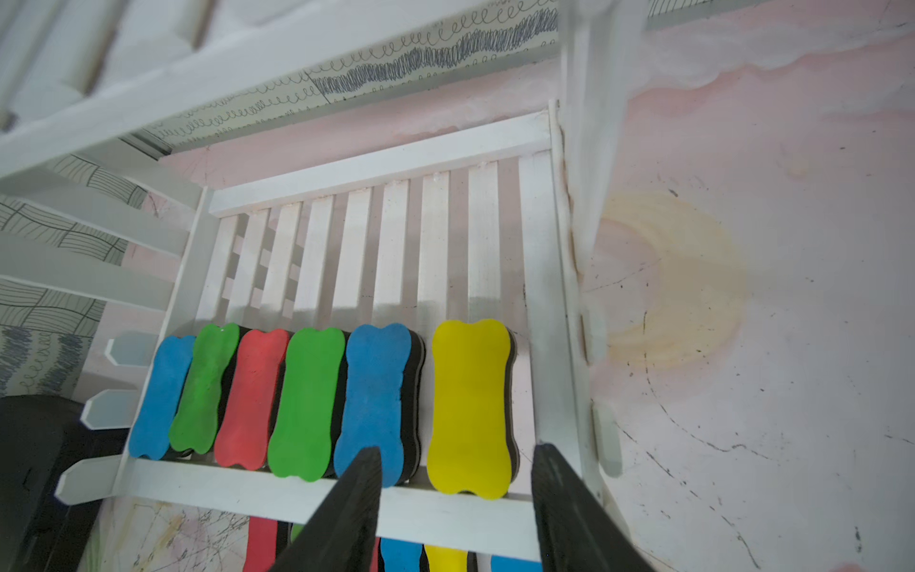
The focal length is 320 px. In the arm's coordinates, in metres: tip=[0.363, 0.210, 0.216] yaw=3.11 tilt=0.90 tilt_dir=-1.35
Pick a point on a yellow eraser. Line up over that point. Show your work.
Yellow eraser: at (470, 396)
Spot straight below the gripper: (488, 451)
Error right in the picture ≈ -0.007 m
Error up in the picture ≈ 0.020 m
Picture right, in the arm's axes = (cos(yaw), sin(yaw)) = (cos(3.11), sin(3.11)) = (-1.000, 0.032)
Picture up, in the arm's axes = (-sin(yaw), cos(yaw)) = (-0.032, -1.000)
Move = error right * picture right + error up * picture up = -0.007 * (-1.000, 0.032) + 0.020 * (-0.032, -1.000) = (0.006, -0.020) m
New position = tip + move = (0.363, 0.210) + (0.006, -0.020) = (0.369, 0.190) m
Distance to move = sqrt(0.006^2 + (-0.020)^2) = 0.021 m
Lined up already (within 0.02 m)? 0.021 >= 0.02, so no
